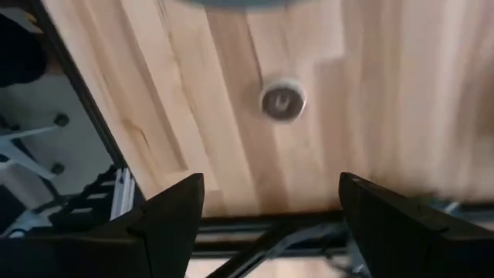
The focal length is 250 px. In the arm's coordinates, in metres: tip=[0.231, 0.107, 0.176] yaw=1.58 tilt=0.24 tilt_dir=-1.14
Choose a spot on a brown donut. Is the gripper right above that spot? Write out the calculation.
Brown donut: at (282, 102)
Spot straight below the gripper: (299, 82)
Offset right in the image: about -0.014 m
Offset up in the image: about -0.018 m
Image right, in the arm's axes = (cos(yaw), sin(yaw)) = (cos(1.58), sin(1.58)) = (-0.009, 1.000)
Image up, in the arm's axes = (-sin(yaw), cos(yaw)) = (-1.000, -0.009)
Move = offset right * image right + offset up * image up = -0.014 * (-0.009, 1.000) + (-0.018) * (-1.000, -0.009) = (0.018, -0.014) m
Target = tip + move = (0.231, 0.107) + (0.018, -0.014) = (0.249, 0.093) m
Distance to move = sqrt(0.018^2 + (-0.014)^2) = 0.023 m
Lined up (within 0.02 m)? 0.023 >= 0.02, so no
